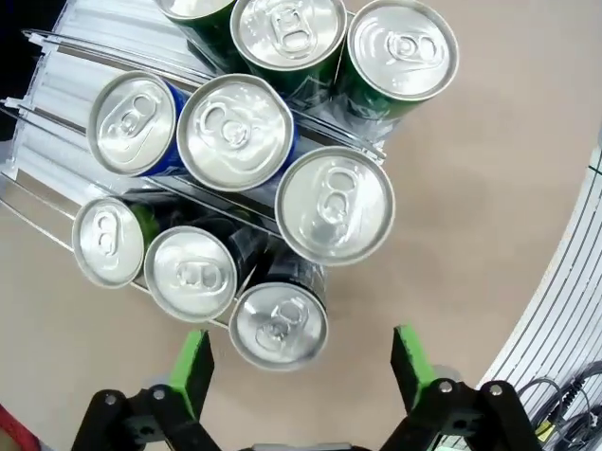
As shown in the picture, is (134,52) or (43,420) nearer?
(134,52)

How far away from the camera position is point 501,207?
282 millimetres

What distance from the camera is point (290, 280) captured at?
0.172m

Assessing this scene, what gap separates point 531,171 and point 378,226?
23.5 centimetres

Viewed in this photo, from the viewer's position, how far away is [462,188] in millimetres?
281

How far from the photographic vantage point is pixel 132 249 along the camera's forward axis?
0.170 m

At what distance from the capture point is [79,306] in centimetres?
31.1

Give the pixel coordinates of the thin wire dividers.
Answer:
[47, 117]

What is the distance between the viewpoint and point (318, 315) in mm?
171

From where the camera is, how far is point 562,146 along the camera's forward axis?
0.885 feet

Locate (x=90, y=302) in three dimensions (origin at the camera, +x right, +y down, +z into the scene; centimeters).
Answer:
(-22.5, 8.2, 31.0)

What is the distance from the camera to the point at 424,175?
28.0 cm

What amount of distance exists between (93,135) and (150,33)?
180mm

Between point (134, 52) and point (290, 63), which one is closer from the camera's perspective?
point (290, 63)

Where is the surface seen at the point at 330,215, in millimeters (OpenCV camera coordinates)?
(13, -4, 145)

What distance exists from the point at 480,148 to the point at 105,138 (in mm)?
291

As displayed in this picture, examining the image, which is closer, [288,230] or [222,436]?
[288,230]

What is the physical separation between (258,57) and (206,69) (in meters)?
0.157
